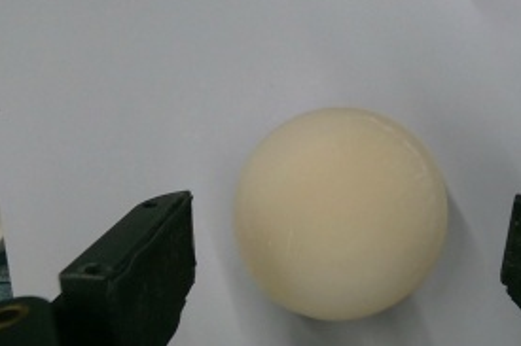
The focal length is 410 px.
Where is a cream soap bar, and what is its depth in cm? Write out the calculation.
Location: (341, 212)
Opposite edges: (341, 108), (341, 320)
Span in the image = 320 - 108 = 212 px
Actual span ~ 6.4 cm
Distance from the camera = focal length * actual span / span in the image = 410 * 6.4 / 212 = 12.4 cm
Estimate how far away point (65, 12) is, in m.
0.193
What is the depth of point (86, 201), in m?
0.162
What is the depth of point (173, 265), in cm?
7.8
